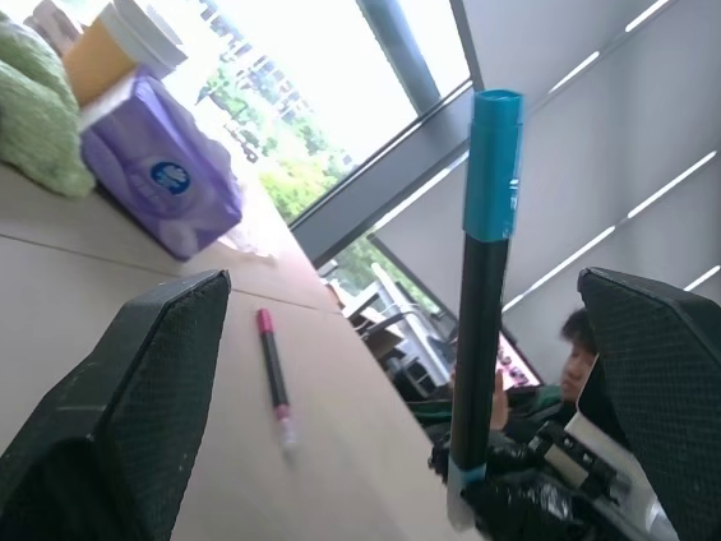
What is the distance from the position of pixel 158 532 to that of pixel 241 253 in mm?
455

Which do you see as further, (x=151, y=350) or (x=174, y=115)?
(x=174, y=115)

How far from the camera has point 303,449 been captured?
1.164 feet

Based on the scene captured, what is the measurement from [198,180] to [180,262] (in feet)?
0.214

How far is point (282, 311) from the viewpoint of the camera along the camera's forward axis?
0.510 meters

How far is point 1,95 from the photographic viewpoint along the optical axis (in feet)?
0.804

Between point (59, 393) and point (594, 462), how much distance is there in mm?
216

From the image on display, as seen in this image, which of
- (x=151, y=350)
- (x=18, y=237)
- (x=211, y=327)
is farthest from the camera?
(x=18, y=237)

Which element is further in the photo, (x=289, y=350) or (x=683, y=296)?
(x=289, y=350)

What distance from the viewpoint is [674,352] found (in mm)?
73

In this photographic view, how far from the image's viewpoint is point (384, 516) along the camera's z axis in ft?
1.292

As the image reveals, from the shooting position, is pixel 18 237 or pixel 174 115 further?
pixel 174 115

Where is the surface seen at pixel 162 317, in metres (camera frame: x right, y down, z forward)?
(-0.028, 0.007, 0.072)

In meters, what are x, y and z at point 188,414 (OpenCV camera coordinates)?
(-0.027, 0.022, 0.079)

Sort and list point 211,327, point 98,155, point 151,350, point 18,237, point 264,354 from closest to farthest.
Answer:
point 151,350 < point 211,327 < point 18,237 < point 98,155 < point 264,354

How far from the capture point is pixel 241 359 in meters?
0.369

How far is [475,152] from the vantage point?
12.7cm

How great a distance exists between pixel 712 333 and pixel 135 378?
3.01 inches

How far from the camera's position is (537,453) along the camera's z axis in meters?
0.224

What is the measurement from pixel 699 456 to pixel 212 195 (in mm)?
339

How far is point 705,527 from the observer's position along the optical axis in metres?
0.067

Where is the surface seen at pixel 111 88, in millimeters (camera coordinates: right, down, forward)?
(-186, -136, 375)

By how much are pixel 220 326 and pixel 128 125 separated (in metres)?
0.277
